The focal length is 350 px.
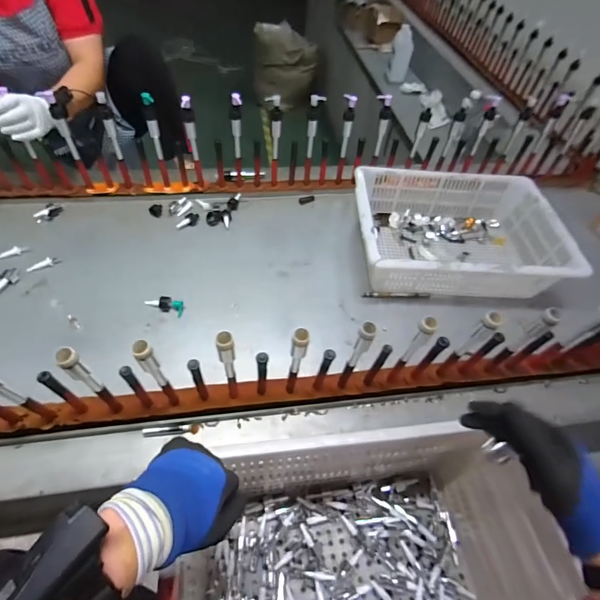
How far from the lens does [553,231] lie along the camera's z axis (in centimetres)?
89.2

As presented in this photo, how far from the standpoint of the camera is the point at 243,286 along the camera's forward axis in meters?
0.84

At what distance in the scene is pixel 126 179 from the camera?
97.5 cm

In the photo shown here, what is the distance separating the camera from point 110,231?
35.62 inches

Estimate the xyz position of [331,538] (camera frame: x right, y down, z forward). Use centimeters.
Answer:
(6.2, 47.1, 68.8)

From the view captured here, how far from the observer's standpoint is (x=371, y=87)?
229.3 centimetres

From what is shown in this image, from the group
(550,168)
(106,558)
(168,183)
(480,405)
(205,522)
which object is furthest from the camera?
(550,168)

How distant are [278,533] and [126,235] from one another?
2.553ft

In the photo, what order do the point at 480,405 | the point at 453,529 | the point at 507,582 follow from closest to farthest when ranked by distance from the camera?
the point at 480,405, the point at 507,582, the point at 453,529

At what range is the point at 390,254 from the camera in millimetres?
955

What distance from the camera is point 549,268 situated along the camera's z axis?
89.9cm

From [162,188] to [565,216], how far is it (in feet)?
4.36

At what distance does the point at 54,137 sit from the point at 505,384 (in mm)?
1238

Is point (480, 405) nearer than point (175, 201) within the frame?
Yes

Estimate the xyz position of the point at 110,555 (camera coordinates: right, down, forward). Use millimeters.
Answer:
(-149, 201, 270)

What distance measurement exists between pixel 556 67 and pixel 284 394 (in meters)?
1.72

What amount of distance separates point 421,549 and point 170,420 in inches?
21.33

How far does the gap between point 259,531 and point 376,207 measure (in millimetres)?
868

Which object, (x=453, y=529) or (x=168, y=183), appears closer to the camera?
(x=453, y=529)

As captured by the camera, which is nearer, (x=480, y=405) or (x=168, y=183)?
(x=480, y=405)

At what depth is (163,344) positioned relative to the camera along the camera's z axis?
0.75 metres

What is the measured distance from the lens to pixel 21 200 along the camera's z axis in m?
0.96

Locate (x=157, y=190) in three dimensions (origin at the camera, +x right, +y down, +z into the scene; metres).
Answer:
(-0.412, -0.316, 1.001)
